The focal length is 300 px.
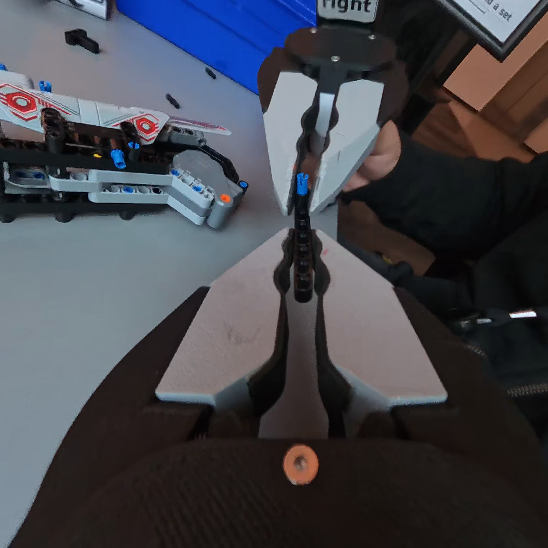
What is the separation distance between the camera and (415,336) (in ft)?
0.249

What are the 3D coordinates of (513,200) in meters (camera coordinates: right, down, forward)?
(0.283, -0.086, 0.317)

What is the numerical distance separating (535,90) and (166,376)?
6569mm

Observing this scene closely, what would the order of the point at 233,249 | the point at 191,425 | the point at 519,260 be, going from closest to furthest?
1. the point at 191,425
2. the point at 233,249
3. the point at 519,260

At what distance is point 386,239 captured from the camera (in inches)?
57.26

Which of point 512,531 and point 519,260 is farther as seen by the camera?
point 519,260

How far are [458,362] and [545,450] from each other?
193 mm

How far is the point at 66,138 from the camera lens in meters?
0.153

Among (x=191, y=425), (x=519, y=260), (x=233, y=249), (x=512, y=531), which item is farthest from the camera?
(x=519, y=260)

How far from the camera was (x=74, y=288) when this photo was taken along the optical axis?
0.168m

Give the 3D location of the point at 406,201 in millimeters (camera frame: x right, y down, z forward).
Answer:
(160, -86, 333)

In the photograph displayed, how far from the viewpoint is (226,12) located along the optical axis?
0.313m

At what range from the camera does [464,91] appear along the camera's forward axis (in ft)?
14.228

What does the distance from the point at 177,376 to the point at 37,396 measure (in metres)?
0.106

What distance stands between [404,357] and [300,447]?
3.4cm

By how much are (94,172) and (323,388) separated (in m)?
0.161

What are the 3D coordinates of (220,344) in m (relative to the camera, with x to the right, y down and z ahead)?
(-0.013, 0.018, 0.079)

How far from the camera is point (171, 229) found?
0.211 m

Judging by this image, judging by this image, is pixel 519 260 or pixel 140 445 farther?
pixel 519 260

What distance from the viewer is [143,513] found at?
0.049 meters

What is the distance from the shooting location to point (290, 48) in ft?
0.595

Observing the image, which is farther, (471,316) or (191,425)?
(471,316)
